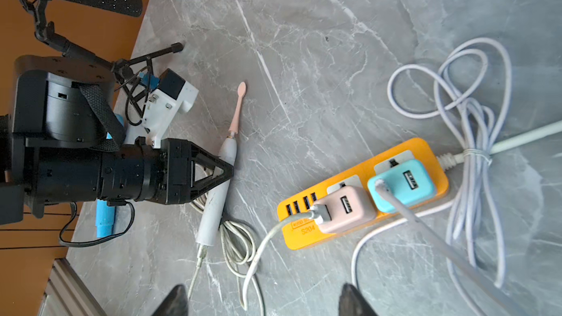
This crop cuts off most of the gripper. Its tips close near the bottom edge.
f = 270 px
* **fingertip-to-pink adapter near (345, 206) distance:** 14 centimetres
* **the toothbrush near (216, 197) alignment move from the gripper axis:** Left by 7 centimetres; down by 14 centimetres
